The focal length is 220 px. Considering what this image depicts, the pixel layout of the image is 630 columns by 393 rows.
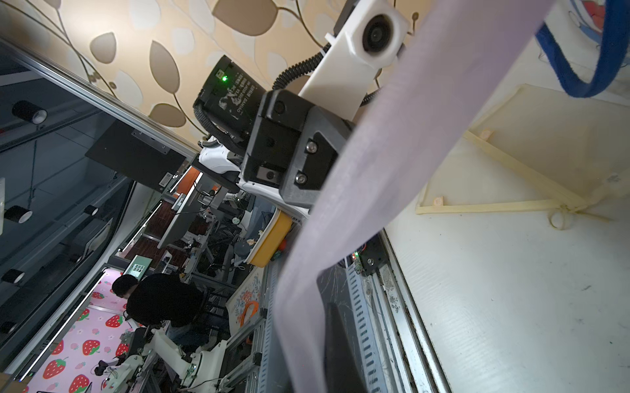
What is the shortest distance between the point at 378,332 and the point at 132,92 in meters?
0.850

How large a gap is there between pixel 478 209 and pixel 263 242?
72.4cm

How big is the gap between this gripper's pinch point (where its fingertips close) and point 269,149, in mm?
113

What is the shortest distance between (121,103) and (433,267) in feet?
2.931

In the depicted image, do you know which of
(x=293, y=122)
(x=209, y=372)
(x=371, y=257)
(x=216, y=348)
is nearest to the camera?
(x=293, y=122)

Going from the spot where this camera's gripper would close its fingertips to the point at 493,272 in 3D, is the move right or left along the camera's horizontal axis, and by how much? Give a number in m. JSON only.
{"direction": "right", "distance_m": 0.230}

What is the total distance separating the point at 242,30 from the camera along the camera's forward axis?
0.573 meters

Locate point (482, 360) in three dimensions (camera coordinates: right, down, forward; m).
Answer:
(0.193, 0.187, 0.263)

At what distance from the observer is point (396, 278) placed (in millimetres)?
413

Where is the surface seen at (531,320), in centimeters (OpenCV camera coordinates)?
(23.4, 13.3, 24.5)

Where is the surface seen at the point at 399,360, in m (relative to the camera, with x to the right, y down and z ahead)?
(0.122, 0.241, 0.339)

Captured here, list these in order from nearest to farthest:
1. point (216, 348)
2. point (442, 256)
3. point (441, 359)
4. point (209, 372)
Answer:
point (441, 359) < point (442, 256) < point (209, 372) < point (216, 348)

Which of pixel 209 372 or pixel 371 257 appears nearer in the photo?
pixel 371 257

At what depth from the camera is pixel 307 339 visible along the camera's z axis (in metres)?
0.081

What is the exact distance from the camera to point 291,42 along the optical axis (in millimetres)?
601

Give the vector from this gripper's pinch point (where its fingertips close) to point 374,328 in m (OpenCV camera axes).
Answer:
(0.097, 0.178, 0.302)

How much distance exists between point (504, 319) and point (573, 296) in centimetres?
6.9

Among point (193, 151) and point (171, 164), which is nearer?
point (193, 151)

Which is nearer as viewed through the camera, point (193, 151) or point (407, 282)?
point (407, 282)

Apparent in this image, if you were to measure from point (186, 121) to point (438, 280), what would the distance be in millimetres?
765

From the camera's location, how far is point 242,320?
1.076 meters

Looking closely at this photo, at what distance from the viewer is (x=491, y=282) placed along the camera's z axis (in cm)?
29.0

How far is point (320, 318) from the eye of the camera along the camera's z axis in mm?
85

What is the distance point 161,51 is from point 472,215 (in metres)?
0.802

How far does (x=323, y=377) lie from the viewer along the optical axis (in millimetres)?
63

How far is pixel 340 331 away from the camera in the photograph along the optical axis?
0.078 m

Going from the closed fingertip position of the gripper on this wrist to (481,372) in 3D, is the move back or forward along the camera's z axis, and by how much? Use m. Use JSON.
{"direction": "forward", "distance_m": 0.164}
